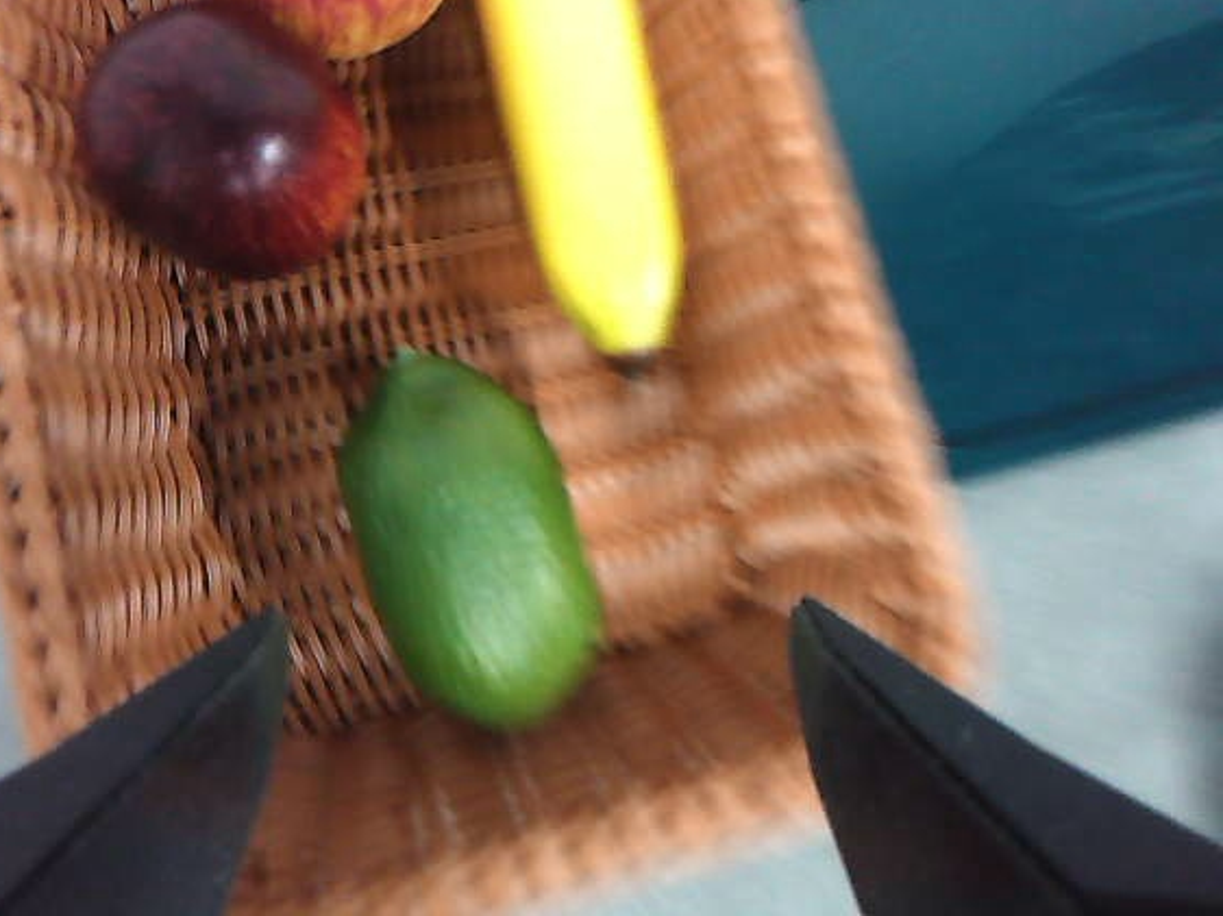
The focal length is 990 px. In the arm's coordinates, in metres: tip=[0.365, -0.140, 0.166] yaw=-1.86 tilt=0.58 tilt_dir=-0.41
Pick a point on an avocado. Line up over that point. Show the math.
Avocado: at (471, 538)
Where the gripper would land: (518, 624)
Offset right in the picture ≈ -0.010 m
Offset up in the picture ≈ 0.018 m
Picture right, in the arm's axes = (cos(yaw), sin(yaw)) = (cos(-1.86), sin(-1.86)) = (-0.285, -0.958)
Picture up, in the arm's axes = (-sin(yaw), cos(yaw)) = (0.958, -0.285)
Move = offset right × picture right + offset up × picture up = -0.010 × (-0.285, -0.958) + 0.018 × (0.958, -0.285) = (0.020, 0.004) m
Target = tip + move = (0.365, -0.140) + (0.020, 0.004) = (0.385, -0.136) m
Length of the move = √(0.020² + 0.004²) = 0.02040 m
Lined up to begin with (within 0.02 m)? 0.02040 ≥ 0.02, so no
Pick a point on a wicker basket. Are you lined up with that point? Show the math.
Wicker basket: at (3, 414)
Where the gripper would land: (518, 624)
Offset right in the picture ≈ -0.106 m
Offset up in the picture ≈ 0.043 m
Picture right, in the arm's axes = (cos(yaw), sin(yaw)) = (cos(-1.86), sin(-1.86)) = (-0.285, -0.958)
Picture up, in the arm's axes = (-sin(yaw), cos(yaw)) = (0.958, -0.285)
Move = offset right × picture right + offset up × picture up = -0.106 × (-0.285, -0.958) + 0.043 × (0.958, -0.285) = (0.071, 0.089) m
Target = tip + move = (0.365, -0.140) + (0.071, 0.089) = (0.436, -0.051) m
Length of the move = √(0.071² + 0.089²) = 0.114 m
Lined up (within 0.02 m)? 0.114 ≥ 0.02, so no
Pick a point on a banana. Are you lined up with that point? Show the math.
Banana: at (577, 114)
Where the gripper would land: (518, 624)
Offset right in the picture ≈ 0.016 m
Offset up in the picture ≈ 0.123 m
Picture right, in the arm's axes = (cos(yaw), sin(yaw)) = (cos(-1.86), sin(-1.86)) = (-0.285, -0.958)
Picture up, in the arm's axes = (-sin(yaw), cos(yaw)) = (0.958, -0.285)
Move = offset right × picture right + offset up × picture up = 0.016 × (-0.285, -0.958) + 0.123 × (0.958, -0.285) = (0.113, -0.050) m
Target = tip + move = (0.365, -0.140) + (0.113, -0.050) = (0.478, -0.190) m
Length of the move = √(0.113² + (-0.050)²) = 0.124 m
Lined up (within 0.02 m)? 0.124 ≥ 0.02, so no
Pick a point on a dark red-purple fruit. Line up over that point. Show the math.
Dark red-purple fruit: at (220, 138)
Where the gripper would land: (518, 624)
Offset right in the picture ≈ -0.064 m
Offset up in the picture ≈ 0.102 m
Picture right, in the arm's axes = (cos(yaw), sin(yaw)) = (cos(-1.86), sin(-1.86)) = (-0.285, -0.958)
Picture up, in the arm's axes = (-sin(yaw), cos(yaw)) = (0.958, -0.285)
Move = offset right × picture right + offset up × picture up = -0.064 × (-0.285, -0.958) + 0.102 × (0.958, -0.285) = (0.116, 0.032) m
Target = tip + move = (0.365, -0.140) + (0.116, 0.032) = (0.481, -0.108) m
Length of the move = √(0.116² + 0.032²) = 0.120 m
Lined up to begin with (within 0.02 m)? 0.120 ≥ 0.02, so no
